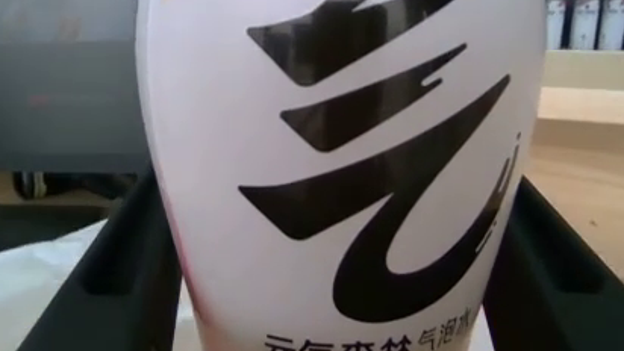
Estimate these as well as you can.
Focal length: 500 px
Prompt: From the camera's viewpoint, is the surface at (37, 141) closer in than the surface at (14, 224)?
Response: yes

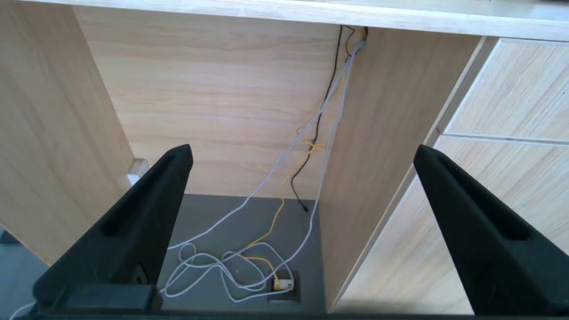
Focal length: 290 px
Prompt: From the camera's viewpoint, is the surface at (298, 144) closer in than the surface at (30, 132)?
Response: no

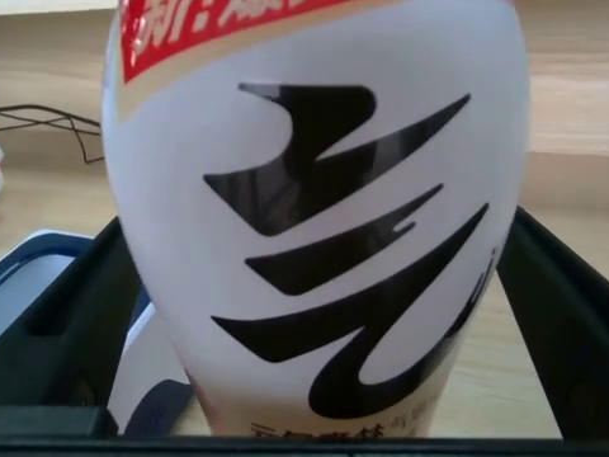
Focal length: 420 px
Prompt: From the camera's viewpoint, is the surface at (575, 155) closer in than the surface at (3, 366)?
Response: no

